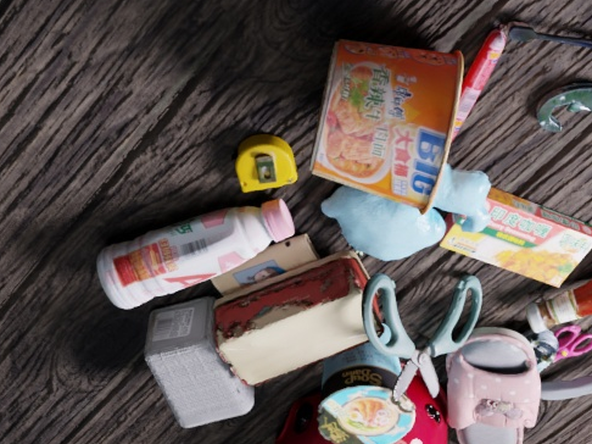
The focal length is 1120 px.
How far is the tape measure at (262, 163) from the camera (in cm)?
108.6
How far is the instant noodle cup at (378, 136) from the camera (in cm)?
99.7
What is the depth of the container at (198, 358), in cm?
123.5
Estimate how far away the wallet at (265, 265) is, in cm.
120.4
